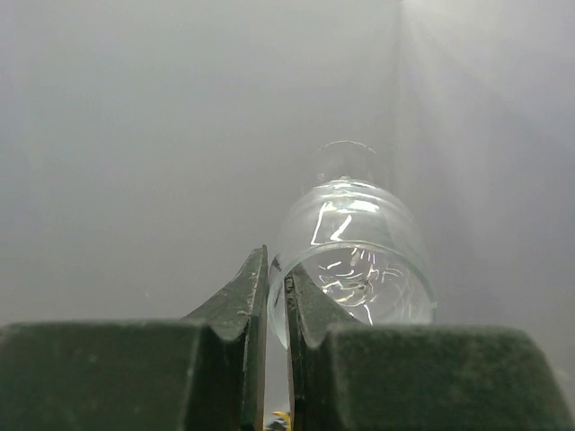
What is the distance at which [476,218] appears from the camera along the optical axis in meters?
0.79

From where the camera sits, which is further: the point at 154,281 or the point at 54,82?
the point at 154,281

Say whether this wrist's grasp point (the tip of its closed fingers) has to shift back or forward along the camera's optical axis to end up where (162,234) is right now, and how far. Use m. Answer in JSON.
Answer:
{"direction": "forward", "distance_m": 0.499}

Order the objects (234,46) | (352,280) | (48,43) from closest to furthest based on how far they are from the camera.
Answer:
(352,280) < (48,43) < (234,46)

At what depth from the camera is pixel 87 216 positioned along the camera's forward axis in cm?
57.3

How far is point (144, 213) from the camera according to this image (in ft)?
2.05

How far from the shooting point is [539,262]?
694mm

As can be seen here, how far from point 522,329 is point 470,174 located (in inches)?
13.72

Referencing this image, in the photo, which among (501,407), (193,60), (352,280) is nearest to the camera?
(501,407)

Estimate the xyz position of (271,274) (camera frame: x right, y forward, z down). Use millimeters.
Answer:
(-3, 126, 20)

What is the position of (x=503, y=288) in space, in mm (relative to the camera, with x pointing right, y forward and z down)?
(487, 763, 155)

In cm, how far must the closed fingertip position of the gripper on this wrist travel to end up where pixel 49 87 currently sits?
54.9

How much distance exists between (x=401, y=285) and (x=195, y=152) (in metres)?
0.58

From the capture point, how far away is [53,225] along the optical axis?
0.55 meters

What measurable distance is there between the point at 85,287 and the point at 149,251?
0.12 metres

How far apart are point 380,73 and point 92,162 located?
710mm

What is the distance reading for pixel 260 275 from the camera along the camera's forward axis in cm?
11.7

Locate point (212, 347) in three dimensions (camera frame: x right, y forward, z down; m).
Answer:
(-0.008, 0.040, 0.015)

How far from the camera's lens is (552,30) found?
602mm

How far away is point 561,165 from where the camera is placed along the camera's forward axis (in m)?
0.63

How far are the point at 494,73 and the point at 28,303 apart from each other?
930 millimetres

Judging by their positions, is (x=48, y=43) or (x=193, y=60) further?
(x=193, y=60)

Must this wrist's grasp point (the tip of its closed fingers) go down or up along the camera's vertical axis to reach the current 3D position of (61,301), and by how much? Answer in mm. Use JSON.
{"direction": "down", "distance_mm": 116}

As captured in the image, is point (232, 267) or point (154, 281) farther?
point (232, 267)

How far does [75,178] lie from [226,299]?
0.56 meters

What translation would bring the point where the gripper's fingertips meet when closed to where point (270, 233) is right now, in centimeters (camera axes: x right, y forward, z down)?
(-2.0, 63.1, 1.4)

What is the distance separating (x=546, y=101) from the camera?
0.63 meters
